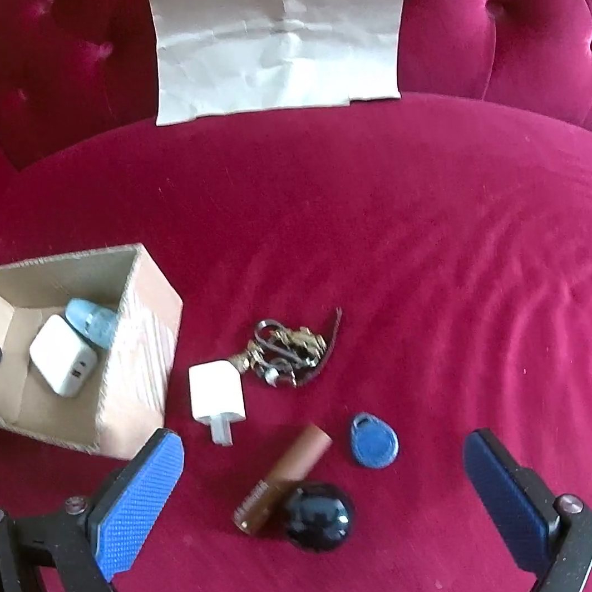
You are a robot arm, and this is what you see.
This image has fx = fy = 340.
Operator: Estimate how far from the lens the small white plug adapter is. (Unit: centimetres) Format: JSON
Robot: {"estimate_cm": 18}
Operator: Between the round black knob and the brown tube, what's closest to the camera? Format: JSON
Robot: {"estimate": "round black knob"}
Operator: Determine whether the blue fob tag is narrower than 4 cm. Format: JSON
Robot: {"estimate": true}
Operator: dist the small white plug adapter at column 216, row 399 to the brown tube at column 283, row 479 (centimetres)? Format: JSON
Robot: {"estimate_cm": 6}
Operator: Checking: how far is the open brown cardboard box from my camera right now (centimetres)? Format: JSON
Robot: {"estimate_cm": 17}
